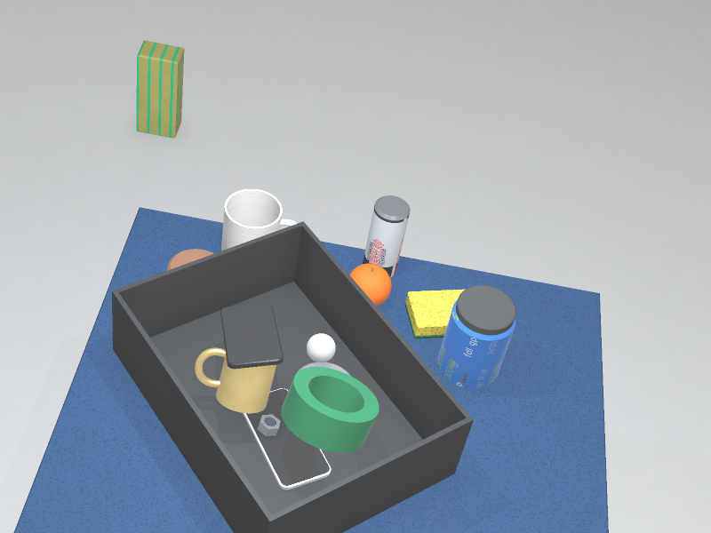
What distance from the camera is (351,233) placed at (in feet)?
9.629

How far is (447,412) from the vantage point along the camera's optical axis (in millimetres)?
1491

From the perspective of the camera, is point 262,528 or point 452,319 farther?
point 452,319

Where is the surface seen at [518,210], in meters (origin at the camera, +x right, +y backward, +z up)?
(0.435, -3.086, 0.150)

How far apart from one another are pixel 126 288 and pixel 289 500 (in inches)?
13.81

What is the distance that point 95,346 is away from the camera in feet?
5.268

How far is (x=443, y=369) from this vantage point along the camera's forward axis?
64.84 inches

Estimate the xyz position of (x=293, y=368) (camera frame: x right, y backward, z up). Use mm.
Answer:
(-87, -1624, -143)

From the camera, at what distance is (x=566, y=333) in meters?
1.748

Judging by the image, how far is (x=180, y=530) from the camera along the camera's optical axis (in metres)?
1.425

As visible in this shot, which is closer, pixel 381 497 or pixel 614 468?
pixel 381 497

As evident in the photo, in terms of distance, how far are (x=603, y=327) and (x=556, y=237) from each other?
1.029 ft

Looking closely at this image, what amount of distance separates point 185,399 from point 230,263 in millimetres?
264

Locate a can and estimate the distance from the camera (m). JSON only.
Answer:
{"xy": [387, 233], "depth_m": 1.696}

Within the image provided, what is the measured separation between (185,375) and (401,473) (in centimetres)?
34.5

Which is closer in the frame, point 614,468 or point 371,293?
point 371,293

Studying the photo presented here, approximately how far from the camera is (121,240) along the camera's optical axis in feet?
9.207

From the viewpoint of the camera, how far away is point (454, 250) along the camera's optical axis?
294.2 cm
